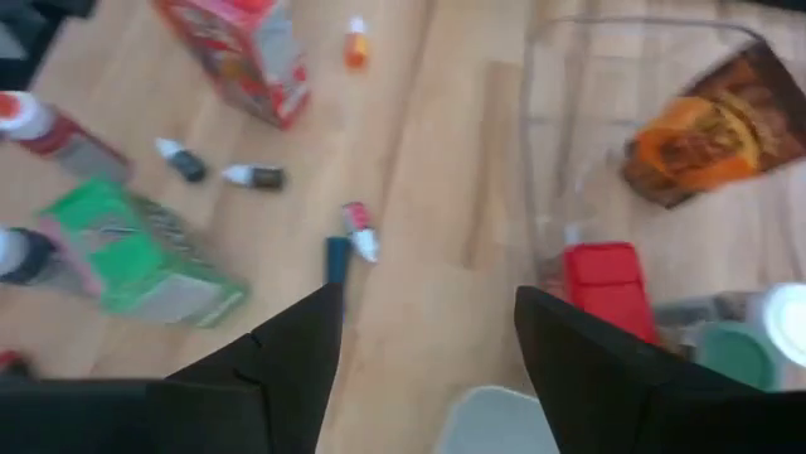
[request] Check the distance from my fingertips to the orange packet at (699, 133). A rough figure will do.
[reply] About 28 cm.
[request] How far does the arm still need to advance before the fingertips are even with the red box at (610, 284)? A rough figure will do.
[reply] About 12 cm.
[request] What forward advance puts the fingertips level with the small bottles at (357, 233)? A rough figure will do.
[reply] About 20 cm.
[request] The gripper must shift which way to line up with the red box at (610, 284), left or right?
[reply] Right.
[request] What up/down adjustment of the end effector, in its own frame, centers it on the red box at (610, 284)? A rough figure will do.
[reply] 6 cm down.
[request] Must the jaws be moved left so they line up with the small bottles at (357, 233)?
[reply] Yep.
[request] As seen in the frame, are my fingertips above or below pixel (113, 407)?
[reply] Above.
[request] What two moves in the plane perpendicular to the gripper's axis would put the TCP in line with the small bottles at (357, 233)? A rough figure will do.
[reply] 4 cm to the left / 6 cm down.
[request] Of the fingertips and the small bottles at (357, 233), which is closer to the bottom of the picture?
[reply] The fingertips.
